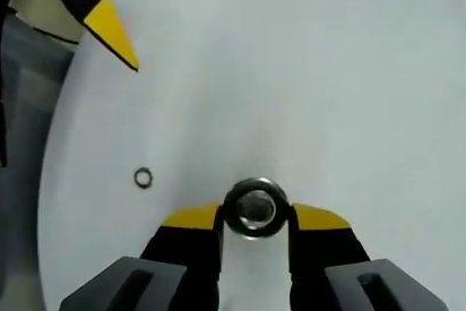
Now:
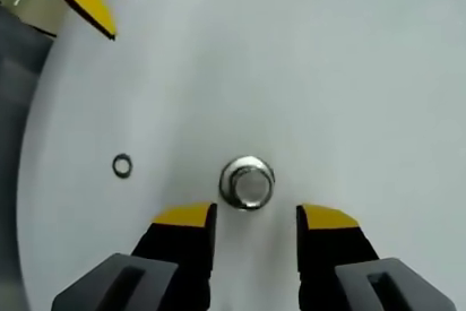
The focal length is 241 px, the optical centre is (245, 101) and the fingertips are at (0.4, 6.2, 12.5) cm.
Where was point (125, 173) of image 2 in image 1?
[145, 184]
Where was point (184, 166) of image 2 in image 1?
[196, 178]
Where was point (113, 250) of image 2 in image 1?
[122, 253]
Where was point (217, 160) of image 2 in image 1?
[225, 173]
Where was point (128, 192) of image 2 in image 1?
[145, 200]
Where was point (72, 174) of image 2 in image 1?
[94, 182]
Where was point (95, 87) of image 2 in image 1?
[116, 104]
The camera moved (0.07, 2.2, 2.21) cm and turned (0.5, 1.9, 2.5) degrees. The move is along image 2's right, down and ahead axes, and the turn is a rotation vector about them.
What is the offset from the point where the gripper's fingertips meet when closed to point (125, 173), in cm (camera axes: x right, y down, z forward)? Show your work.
Same point in image 1: (145, 184)
Lens distortion: too large to triangulate
Depth by eye ≈ 16.3 cm
Right of the camera ≈ -9.2 cm
Down from the camera ≈ 5.5 cm
Offset = (right, down, depth) - fingertips = (-9.2, 5.5, 16.3) - (0.4, 6.2, 12.5) = (-9.6, -0.7, 3.8) cm
If I closed now, would that point be between the fingertips? no
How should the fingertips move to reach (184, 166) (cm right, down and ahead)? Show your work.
Same point in image 1: (196, 178)
Lens distortion: too large to triangulate
Depth by eye ≈ 16.7 cm
Right of the camera ≈ -4.4 cm
Down from the camera ≈ 4.7 cm
Offset = (right, down, depth) - fingertips = (-4.4, 4.7, 16.7) - (0.4, 6.2, 12.5) = (-4.8, -1.5, 4.2) cm
If I closed now, would that point be between the fingertips? no
